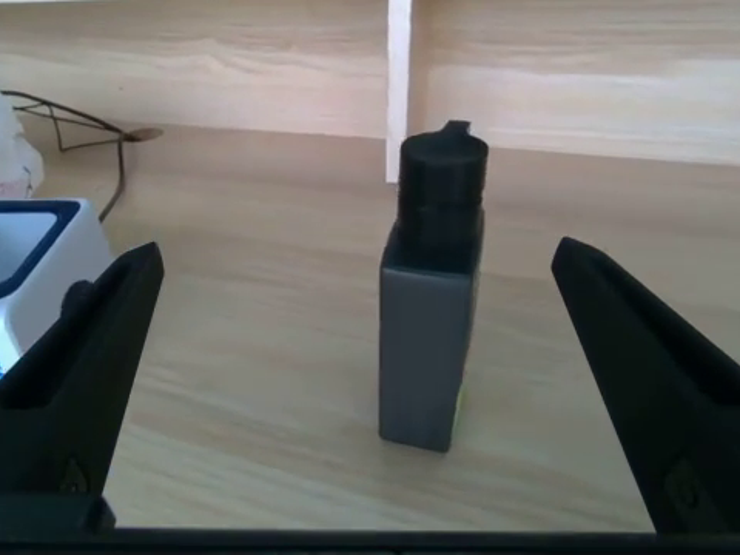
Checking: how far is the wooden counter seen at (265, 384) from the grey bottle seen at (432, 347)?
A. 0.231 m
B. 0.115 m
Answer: B
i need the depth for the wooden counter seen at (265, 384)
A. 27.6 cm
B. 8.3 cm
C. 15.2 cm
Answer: A
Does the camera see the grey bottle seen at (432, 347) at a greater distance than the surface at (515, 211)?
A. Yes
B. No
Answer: B
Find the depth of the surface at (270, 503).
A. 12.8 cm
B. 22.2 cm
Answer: B
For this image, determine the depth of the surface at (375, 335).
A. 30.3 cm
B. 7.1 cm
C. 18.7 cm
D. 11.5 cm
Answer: A
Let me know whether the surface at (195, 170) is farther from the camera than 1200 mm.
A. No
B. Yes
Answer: A
